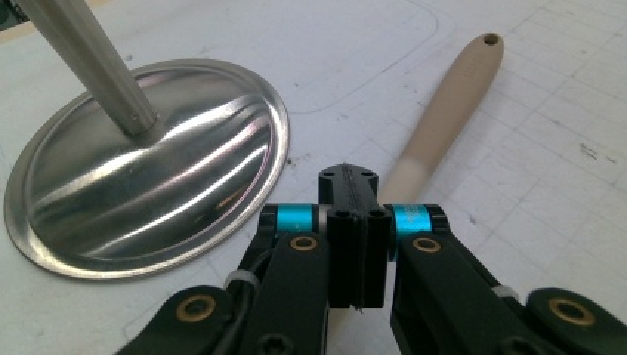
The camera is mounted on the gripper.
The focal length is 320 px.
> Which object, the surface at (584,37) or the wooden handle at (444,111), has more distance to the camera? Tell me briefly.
My answer is the surface at (584,37).
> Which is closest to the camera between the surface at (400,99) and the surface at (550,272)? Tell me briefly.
The surface at (550,272) is closer.
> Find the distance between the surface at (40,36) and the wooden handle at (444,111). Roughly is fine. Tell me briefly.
Somewhere around 31 cm.
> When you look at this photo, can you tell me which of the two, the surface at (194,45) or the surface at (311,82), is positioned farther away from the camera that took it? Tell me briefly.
Probably the surface at (194,45).
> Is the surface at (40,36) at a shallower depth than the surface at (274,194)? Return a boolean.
False
